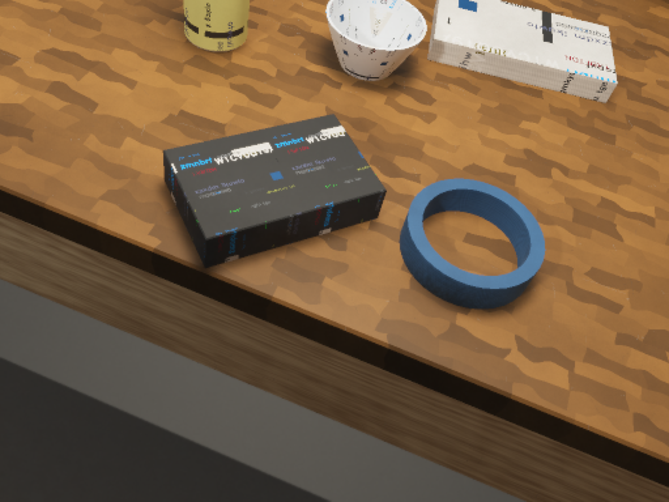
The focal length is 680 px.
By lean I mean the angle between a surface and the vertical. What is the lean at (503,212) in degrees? about 1 deg
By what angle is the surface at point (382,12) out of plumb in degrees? about 22 deg
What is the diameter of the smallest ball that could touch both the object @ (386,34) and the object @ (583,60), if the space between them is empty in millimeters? about 24 mm
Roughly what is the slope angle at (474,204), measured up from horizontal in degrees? about 90 deg
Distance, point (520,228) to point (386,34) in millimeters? about 229 mm
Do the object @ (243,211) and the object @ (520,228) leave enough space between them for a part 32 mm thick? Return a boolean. false
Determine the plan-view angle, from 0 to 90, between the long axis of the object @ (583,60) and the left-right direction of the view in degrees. about 10 deg
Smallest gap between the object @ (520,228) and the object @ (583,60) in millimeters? about 165 mm
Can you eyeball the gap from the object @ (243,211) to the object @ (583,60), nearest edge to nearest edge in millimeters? about 153 mm
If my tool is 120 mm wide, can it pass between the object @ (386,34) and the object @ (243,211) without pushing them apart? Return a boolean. false
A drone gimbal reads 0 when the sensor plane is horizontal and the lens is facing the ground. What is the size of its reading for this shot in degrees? about 39 deg
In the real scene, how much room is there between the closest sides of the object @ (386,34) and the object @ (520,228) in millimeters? about 123 mm
